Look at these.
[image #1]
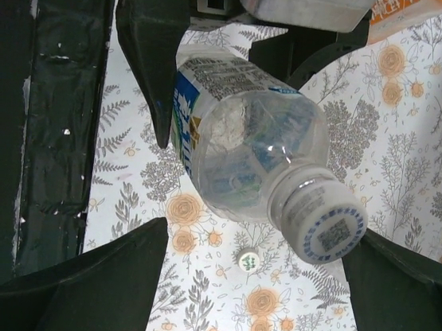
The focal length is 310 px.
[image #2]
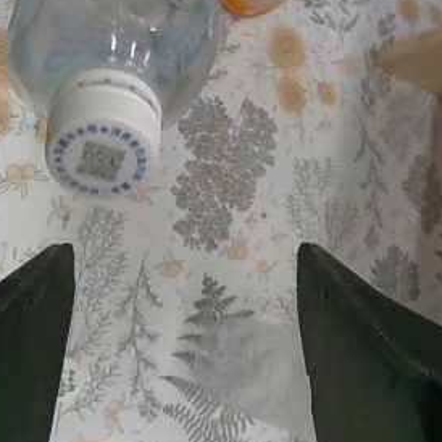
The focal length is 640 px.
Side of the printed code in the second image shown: left.
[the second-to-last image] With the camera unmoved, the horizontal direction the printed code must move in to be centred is left.
